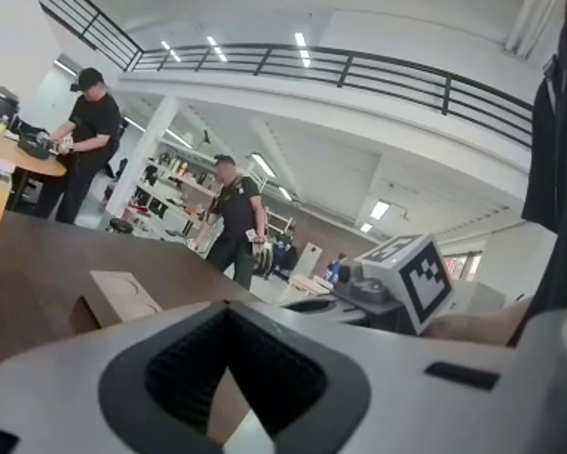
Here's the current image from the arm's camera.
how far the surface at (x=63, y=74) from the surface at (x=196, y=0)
132.2 inches
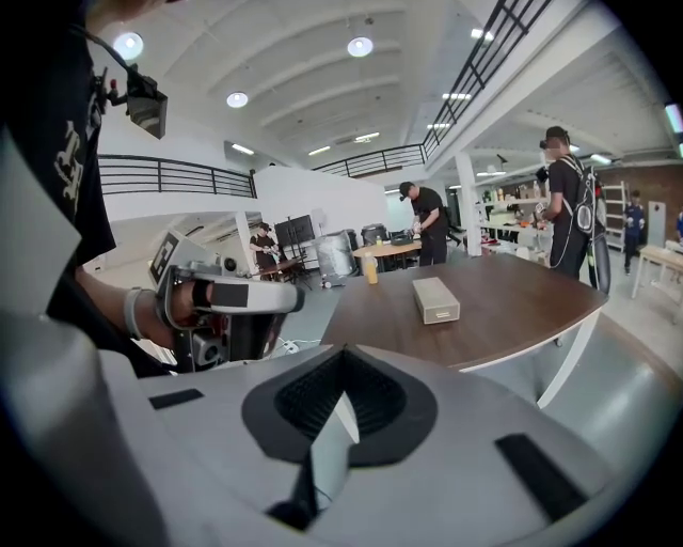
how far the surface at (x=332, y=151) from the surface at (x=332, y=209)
126.0 inches
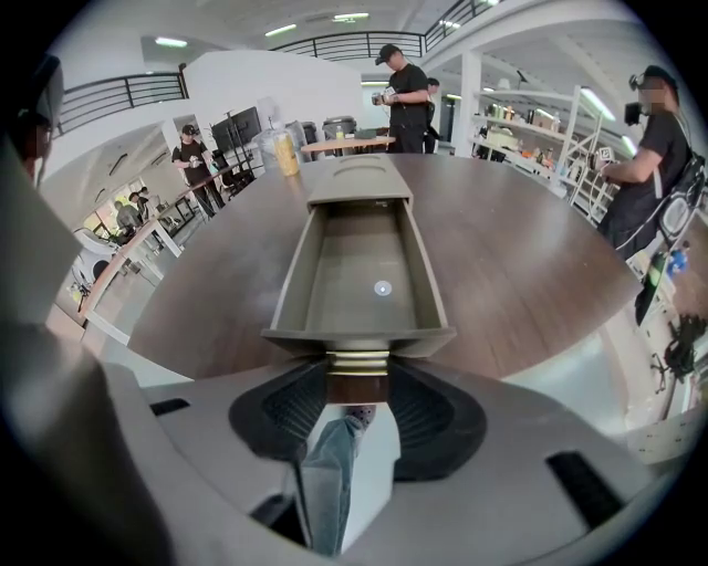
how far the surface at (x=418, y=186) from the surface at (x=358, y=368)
15.2 inches
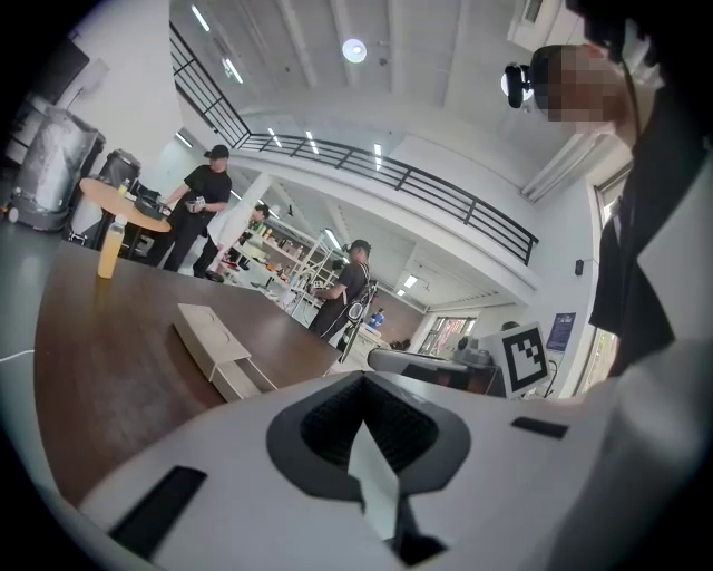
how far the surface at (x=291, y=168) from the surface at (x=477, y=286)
171.9 inches
